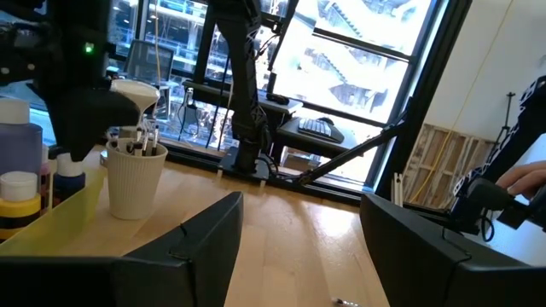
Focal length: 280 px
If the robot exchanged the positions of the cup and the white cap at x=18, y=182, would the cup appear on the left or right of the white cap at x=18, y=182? left
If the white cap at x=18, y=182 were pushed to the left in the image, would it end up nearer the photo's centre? no
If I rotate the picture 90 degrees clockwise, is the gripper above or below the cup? below
